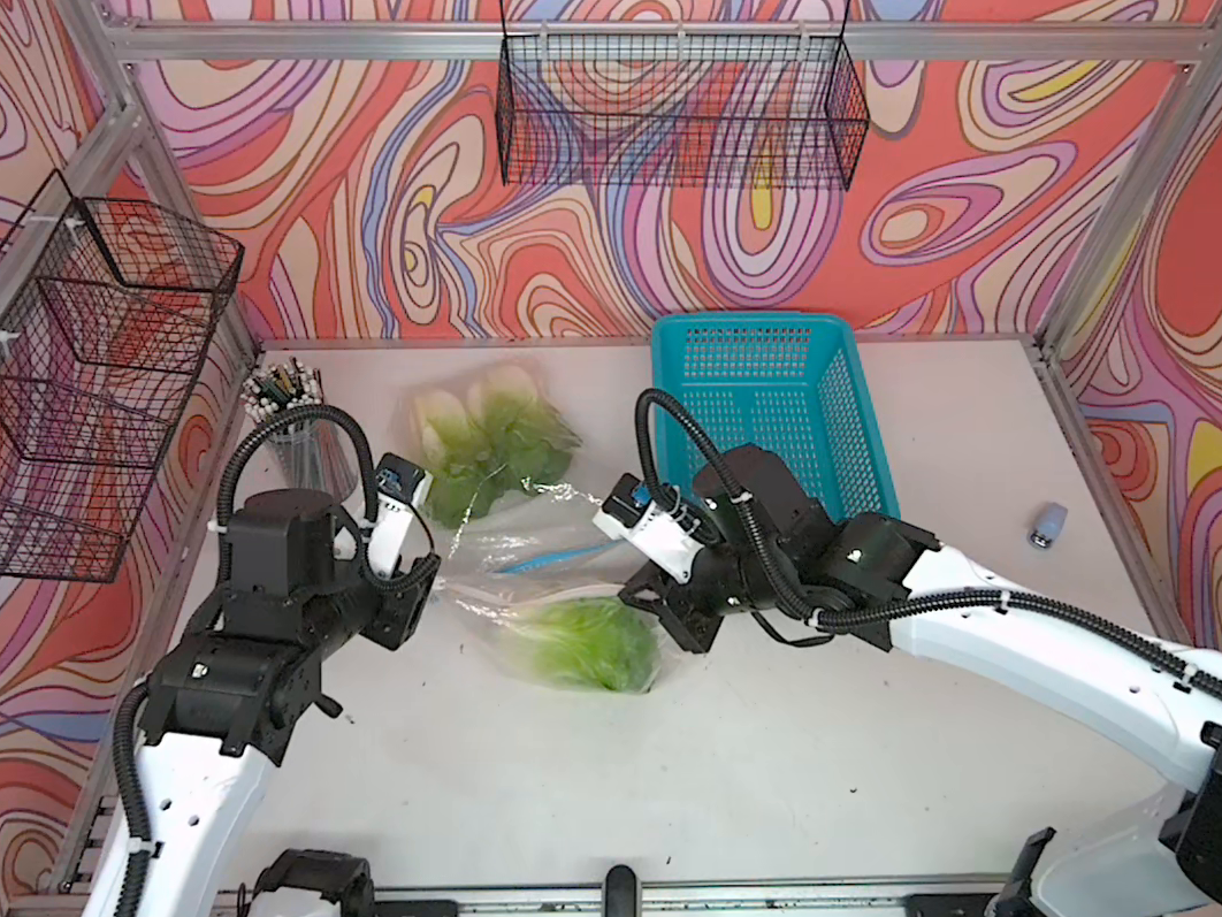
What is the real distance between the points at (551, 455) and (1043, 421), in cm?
67.2
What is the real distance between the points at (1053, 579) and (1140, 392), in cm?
27.9
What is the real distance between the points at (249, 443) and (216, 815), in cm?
21.0
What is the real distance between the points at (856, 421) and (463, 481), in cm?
47.7
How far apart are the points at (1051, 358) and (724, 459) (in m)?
0.866
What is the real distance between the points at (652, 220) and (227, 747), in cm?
83.7
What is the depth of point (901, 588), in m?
0.538
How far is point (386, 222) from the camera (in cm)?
111.4
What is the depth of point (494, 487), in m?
0.978
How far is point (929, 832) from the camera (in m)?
0.828
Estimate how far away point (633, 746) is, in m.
0.861
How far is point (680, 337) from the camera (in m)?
1.133
